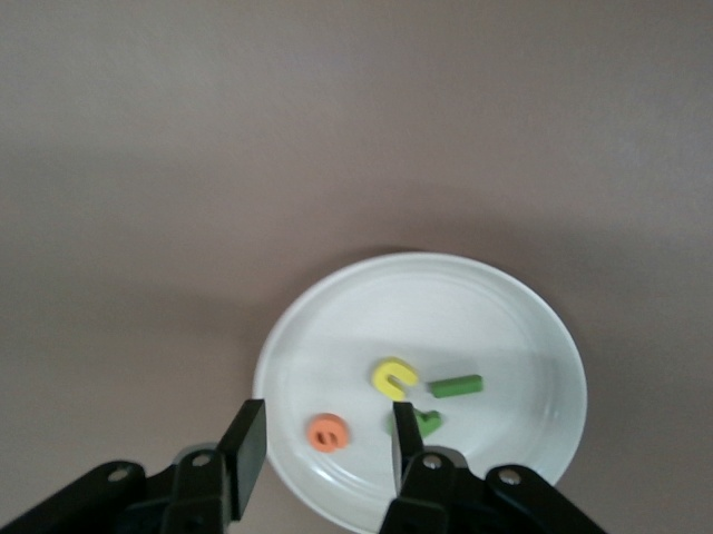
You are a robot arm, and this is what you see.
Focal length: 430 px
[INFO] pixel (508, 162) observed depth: 0.24 metres
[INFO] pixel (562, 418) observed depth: 0.26 metres
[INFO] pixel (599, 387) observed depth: 0.27 metres
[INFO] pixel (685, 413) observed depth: 0.27 metres
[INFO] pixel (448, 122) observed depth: 0.24 metres
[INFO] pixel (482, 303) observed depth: 0.26 metres
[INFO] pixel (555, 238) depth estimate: 0.25 metres
